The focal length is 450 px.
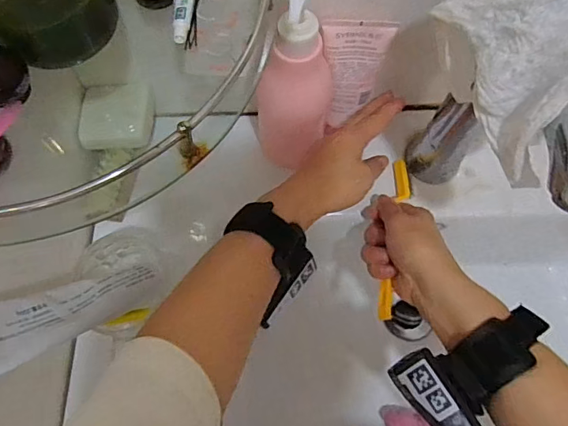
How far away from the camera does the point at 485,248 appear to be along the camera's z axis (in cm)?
62.7

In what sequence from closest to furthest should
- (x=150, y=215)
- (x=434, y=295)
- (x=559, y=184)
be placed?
1. (x=559, y=184)
2. (x=434, y=295)
3. (x=150, y=215)

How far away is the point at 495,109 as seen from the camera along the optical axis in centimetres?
28.1

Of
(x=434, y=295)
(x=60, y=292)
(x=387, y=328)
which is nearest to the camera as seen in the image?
(x=60, y=292)

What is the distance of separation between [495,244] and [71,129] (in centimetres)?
53.8

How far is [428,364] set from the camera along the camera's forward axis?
34.3cm

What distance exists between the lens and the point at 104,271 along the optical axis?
394mm

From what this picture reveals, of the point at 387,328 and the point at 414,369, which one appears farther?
the point at 387,328

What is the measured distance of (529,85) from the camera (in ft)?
0.88

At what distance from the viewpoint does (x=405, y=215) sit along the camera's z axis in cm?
39.9

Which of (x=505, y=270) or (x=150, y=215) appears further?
(x=505, y=270)

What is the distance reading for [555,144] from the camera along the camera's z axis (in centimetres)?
25.9

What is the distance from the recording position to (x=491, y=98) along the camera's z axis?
0.903ft

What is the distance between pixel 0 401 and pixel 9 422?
2.1 cm

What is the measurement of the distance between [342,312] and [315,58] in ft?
1.13

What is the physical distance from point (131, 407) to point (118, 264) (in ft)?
0.71

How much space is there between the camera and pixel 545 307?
1.971ft

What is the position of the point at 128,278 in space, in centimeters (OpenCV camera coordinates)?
(-12.8, 5.2, 36.5)

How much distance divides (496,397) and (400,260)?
0.360ft

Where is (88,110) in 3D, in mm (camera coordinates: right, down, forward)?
(-197, -103, 429)

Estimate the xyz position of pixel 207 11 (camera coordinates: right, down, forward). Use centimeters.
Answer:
(-5.7, -14.9, 31.5)

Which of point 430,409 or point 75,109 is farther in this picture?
point 75,109

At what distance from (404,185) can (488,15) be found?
0.22m
